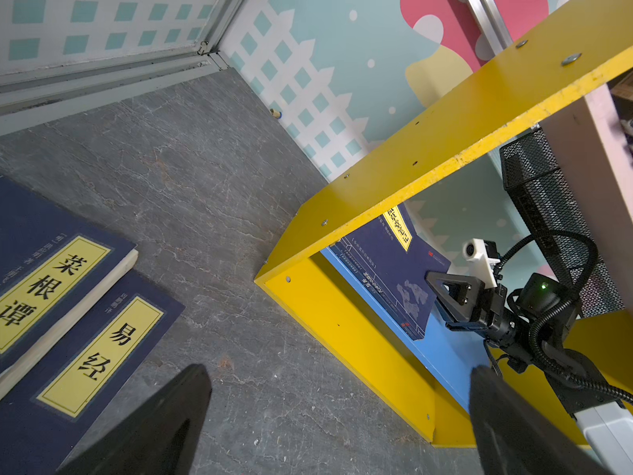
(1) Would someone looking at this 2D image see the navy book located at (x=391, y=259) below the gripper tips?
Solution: No.
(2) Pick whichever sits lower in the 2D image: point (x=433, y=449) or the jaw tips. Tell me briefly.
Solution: Point (x=433, y=449) is lower in the 2D image.
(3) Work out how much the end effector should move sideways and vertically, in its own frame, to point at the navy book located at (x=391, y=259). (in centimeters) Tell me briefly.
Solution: Move the gripper 8 cm right and 11 cm down.
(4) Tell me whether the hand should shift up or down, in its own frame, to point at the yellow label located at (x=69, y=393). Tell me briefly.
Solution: You'd move down.
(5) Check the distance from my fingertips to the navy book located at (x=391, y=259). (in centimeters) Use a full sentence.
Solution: From the end effector fingertips to the navy book located at (x=391, y=259) it is 28 cm.
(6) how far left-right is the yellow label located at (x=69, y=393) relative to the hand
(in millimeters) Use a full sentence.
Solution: The side-to-side move that centers the gripper on the yellow label located at (x=69, y=393) is 213 mm left.
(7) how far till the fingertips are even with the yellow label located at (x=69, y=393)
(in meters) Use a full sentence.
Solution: To be level with the yellow label located at (x=69, y=393), the gripper must still advance 0.08 m.
